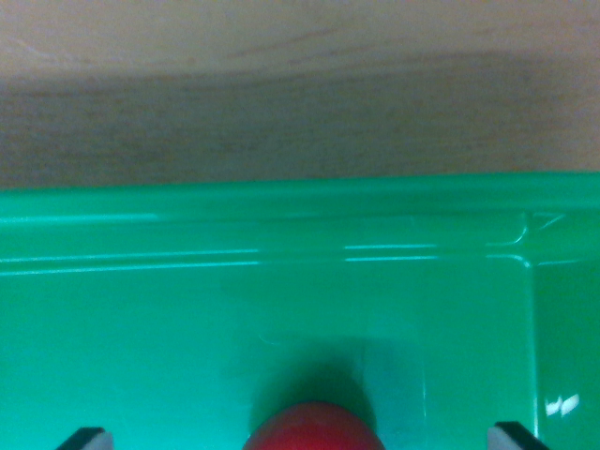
Query: How far is the spot at (579,138) from where the picture was taken? Round it.
Result: Estimated at 31 centimetres.
Query: Quick check: how far is the spot at (579,138) from the spot at (75,154)? Round it.
Result: Around 27 centimetres.
Query: How far back from the lens is the spot at (75,154)? Round it.
Result: Looks like 31 centimetres.
Query: the depth at the spot at (503,262)? Round it.
Result: That's 31 centimetres.
